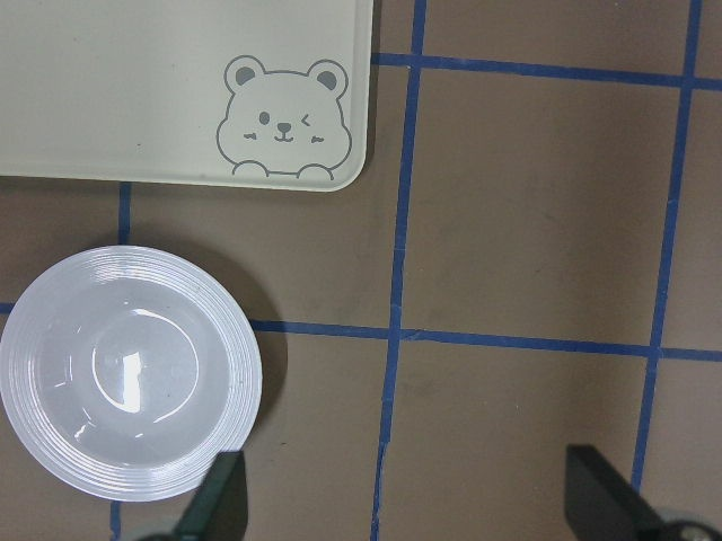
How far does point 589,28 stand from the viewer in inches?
17.48

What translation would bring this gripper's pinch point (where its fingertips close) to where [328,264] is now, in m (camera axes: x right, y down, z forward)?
(-0.042, -0.063, 0.305)

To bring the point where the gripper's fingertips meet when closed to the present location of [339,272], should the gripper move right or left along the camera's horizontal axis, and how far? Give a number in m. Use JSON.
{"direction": "left", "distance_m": 0.033}

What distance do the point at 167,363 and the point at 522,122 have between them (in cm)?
37.7

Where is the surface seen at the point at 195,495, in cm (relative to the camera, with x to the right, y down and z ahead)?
(-3.9, 5.2, 12.2)

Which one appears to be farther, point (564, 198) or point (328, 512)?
point (328, 512)

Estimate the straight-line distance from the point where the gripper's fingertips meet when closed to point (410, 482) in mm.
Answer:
358

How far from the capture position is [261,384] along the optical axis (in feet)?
1.477

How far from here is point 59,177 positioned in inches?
17.90

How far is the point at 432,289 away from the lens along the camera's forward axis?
46.8 cm

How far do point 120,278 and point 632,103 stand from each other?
1.510 feet

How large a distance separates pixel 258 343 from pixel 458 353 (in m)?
0.180

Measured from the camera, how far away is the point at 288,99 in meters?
0.447

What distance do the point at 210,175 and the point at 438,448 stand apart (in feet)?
1.049

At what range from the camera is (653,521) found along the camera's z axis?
11.1 cm

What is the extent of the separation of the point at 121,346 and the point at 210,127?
0.208 meters

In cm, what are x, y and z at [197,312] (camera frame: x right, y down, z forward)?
(-14.0, 3.6, 44.5)

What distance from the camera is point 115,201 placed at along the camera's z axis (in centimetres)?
45.8

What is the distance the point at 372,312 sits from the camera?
0.470 meters

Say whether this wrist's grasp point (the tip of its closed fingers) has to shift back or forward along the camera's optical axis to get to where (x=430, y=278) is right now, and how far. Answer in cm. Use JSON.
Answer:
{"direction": "forward", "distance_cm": 30.7}

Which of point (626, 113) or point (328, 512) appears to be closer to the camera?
point (626, 113)

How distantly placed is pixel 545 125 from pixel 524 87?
3.8 centimetres

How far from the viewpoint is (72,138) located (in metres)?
0.449

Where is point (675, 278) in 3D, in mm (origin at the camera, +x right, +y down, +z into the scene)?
(278, 7, 467)
